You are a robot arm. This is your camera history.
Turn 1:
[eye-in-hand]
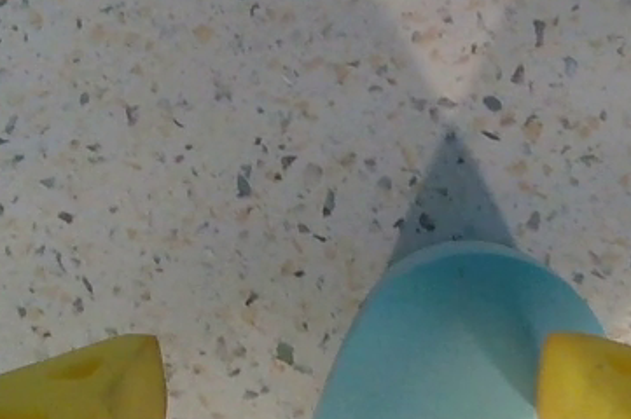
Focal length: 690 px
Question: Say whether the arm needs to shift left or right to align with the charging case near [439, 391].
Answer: right

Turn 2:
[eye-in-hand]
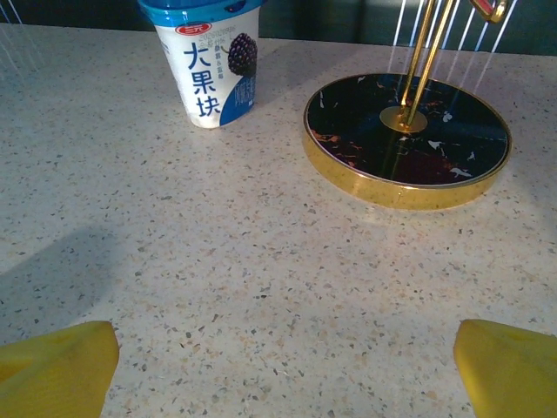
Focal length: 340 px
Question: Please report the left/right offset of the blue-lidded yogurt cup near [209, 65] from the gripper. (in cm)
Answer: left by 5.3 centimetres

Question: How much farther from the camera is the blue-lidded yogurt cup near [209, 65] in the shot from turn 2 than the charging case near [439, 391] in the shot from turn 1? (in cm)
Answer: 14.9 centimetres

